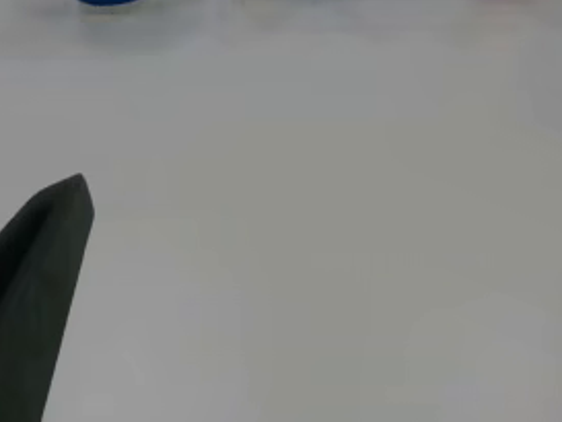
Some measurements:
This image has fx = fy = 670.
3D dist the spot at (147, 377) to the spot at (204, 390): 2.4 centimeters.
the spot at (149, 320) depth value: 28.5 centimeters.
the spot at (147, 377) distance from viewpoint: 26.2 centimeters.
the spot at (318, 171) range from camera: 35.9 centimeters.
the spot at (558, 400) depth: 24.9 centimeters.
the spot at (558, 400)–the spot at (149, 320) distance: 16.8 centimeters.
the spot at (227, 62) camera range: 44.8 centimeters.
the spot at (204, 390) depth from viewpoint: 25.7 centimeters.
